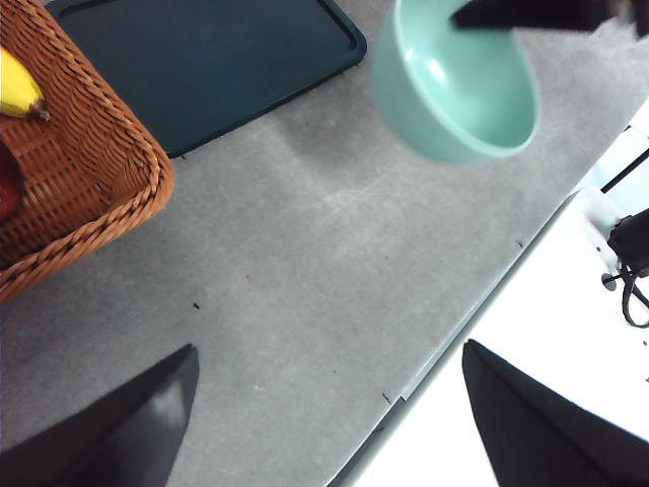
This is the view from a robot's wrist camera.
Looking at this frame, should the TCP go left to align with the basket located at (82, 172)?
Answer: Yep.
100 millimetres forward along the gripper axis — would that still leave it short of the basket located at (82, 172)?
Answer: Yep.
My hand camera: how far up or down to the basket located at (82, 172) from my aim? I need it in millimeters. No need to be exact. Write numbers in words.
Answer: Four millimetres up.
